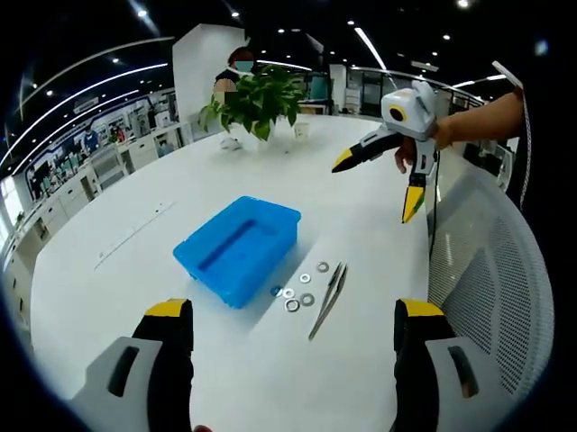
point (370,70) depth from viewpoint: 4.524 m
point (337,82)/point (137,201) closer to camera: Point (137,201)
lens-to-point (355,204) distance: 0.396 m
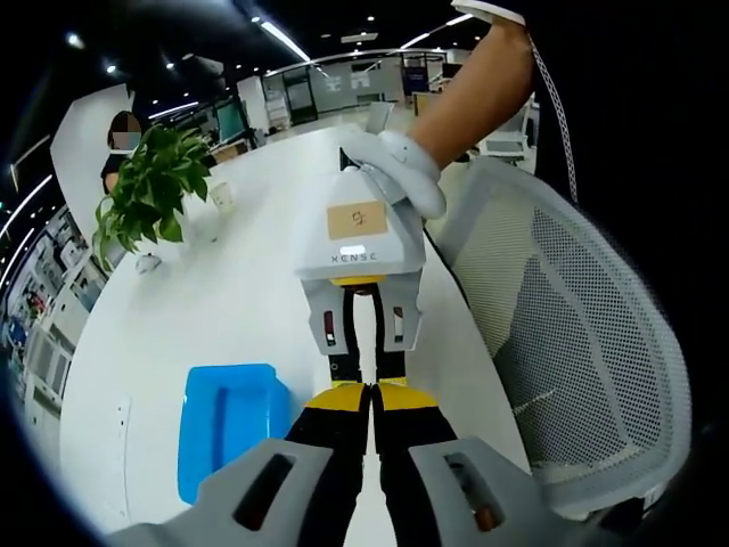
point (432,95) depth from viewpoint: 3.744 m
point (326,324)/point (322,105) closer to camera: Point (326,324)
lens-to-point (439,79) distance: 3.783 m
